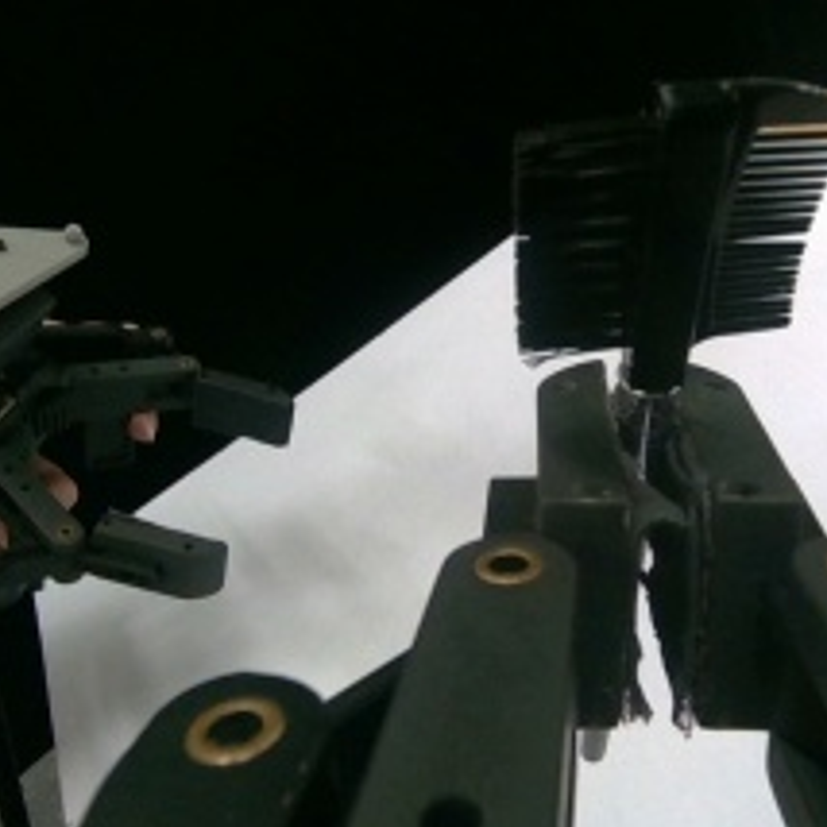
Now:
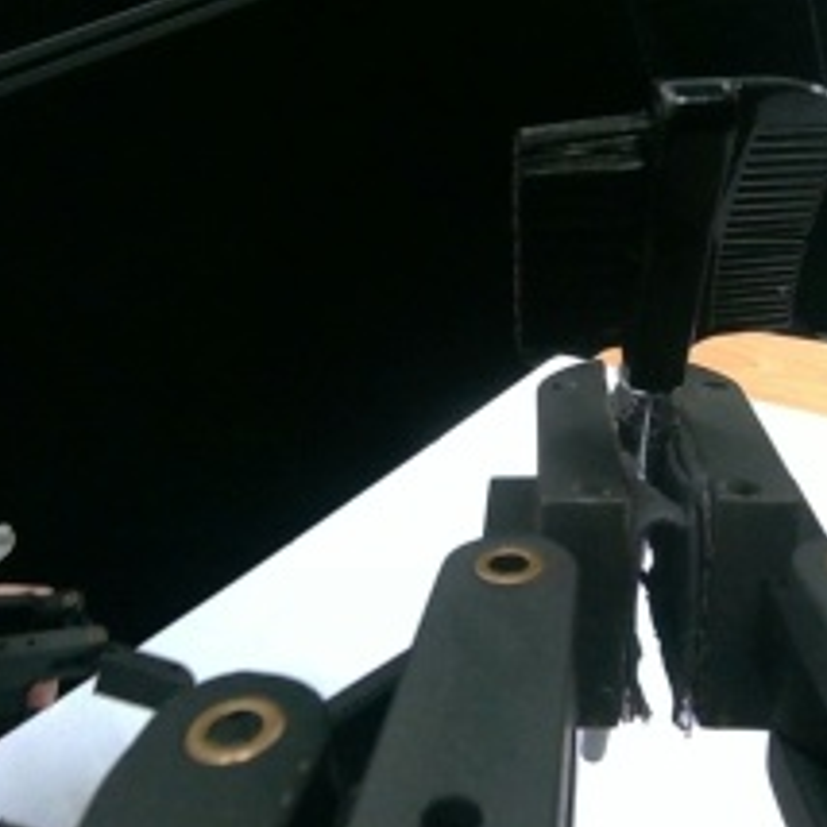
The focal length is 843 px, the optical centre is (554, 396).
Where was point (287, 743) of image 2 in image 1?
on the gripper
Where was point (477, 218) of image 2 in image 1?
[536, 36]
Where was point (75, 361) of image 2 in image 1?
[141, 202]
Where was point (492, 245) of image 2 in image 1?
[554, 66]
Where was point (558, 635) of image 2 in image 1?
on the gripper
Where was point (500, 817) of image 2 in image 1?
on the gripper
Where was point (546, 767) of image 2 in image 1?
on the gripper
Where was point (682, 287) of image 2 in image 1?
on the gripper
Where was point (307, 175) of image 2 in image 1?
out of view
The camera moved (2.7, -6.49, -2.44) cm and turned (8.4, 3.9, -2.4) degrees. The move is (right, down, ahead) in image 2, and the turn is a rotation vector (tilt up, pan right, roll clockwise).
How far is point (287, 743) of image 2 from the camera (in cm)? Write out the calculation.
In image 1: it moves with the camera, so can't triangulate
Depth ~ 5.5 cm
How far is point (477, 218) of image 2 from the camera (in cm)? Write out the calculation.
In image 1: (536, 36)
Lens distortion: small
With the camera's turn undone = (536, 36) rotated by (-8.4, -3.9, 2.4) degrees = (493, 172)
Shift in y = 172 - 218 = -46 px
Pixels from centre = 172 - 396 = -224 px
Depth = (focal length * move down - pixels from centre * move ahead) / shift = (843 * (-6.49) - (-224) * (-2.44)) / (-46) = (-5471.07 - 546.56) / (-46) = -6017.63 / (-46) = 130.8 cm
